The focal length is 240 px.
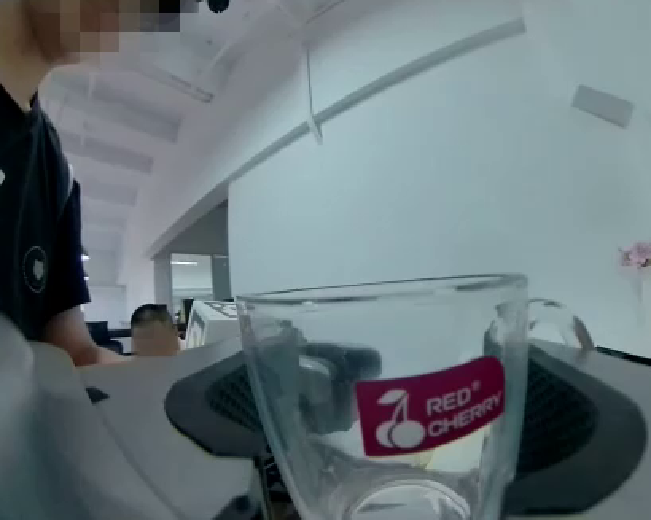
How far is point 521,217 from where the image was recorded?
2.165 ft

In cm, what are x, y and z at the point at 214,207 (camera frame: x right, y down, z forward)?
(-114.3, -49.0, 242.0)

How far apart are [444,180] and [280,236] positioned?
1.005 meters

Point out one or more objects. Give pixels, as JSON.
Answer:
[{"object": "red cherry label", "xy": [430, 407]}]

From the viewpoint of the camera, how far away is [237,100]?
75.91 inches

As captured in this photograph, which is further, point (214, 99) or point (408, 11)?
point (214, 99)

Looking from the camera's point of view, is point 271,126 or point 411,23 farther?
point 271,126

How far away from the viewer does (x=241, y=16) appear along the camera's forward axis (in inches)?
58.42

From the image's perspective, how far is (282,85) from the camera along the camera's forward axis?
4.931 feet

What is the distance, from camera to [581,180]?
1.626ft

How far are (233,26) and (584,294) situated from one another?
3035mm

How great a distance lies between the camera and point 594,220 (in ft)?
1.579

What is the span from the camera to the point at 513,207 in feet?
2.218

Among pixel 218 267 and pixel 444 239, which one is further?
pixel 218 267

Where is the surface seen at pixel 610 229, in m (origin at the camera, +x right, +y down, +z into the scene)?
(0.933, -0.049, 0.444)

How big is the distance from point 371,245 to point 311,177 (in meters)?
0.564

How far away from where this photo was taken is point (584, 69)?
32.8cm

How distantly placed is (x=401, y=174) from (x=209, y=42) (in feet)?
7.862
